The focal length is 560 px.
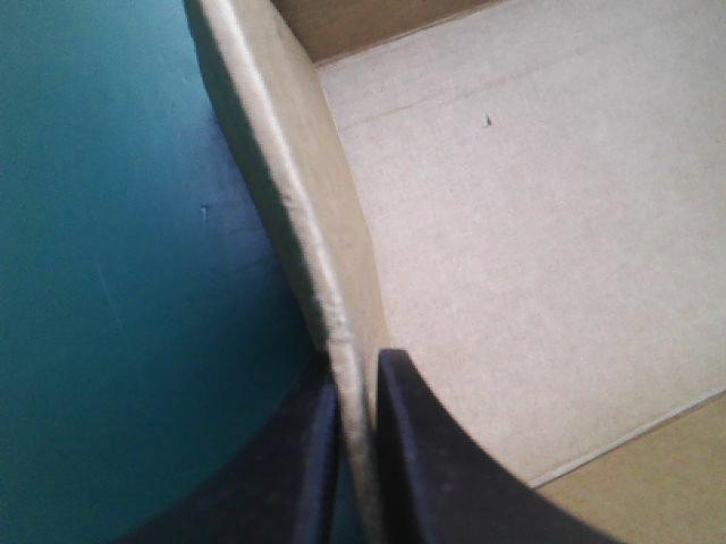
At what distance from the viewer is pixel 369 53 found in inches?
7.68

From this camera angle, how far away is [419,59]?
0.648 ft

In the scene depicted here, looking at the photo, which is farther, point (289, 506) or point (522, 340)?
point (522, 340)

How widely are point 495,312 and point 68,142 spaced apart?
159mm

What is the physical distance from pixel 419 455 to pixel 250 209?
0.449ft

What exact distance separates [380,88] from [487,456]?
145 mm

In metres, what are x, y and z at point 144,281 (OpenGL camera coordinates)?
(-0.074, -0.013, -0.194)

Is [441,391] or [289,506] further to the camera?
[441,391]

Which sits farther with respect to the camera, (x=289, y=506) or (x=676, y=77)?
(x=676, y=77)

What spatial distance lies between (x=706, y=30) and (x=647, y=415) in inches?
5.80

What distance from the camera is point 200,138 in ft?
0.651

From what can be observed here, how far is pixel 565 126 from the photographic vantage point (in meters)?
0.205

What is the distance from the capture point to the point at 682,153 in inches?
8.24

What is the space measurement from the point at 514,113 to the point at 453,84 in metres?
0.025

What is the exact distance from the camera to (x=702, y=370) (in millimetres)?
210

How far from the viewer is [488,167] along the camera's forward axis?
0.201 m

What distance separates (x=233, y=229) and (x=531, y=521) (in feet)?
0.507

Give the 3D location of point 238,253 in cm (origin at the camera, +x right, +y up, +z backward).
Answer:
(-4.2, -0.3, -19.8)

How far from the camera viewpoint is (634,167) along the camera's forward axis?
207mm

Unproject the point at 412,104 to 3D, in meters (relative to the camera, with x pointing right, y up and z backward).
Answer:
(0.019, 0.049, -0.198)

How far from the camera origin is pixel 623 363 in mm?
206
